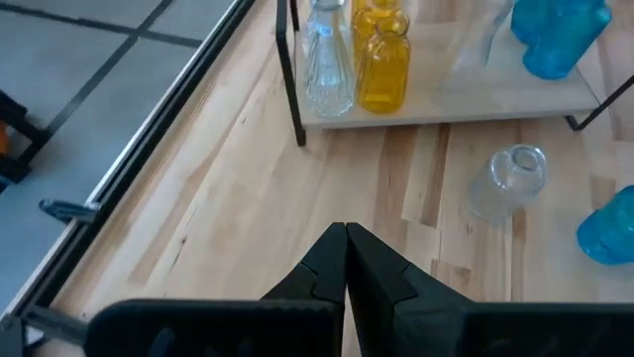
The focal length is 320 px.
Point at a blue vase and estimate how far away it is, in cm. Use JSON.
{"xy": [578, 21], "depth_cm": 38.8}
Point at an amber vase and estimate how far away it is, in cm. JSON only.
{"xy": [383, 69], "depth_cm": 37.8}
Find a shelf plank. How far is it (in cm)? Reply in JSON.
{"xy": [496, 92], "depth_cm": 44.2}
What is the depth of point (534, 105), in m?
0.427
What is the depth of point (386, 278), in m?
0.068
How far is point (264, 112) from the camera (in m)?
0.499
